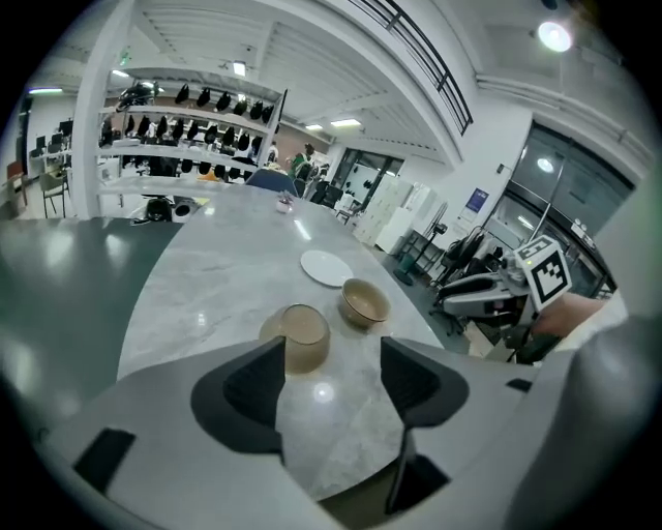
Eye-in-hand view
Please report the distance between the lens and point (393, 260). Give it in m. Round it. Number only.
3.20
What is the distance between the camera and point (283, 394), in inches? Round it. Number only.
6
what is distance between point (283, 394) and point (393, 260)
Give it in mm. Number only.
3332
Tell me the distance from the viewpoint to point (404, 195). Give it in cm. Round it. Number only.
311
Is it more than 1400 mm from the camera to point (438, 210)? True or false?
true
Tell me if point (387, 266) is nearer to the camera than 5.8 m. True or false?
true
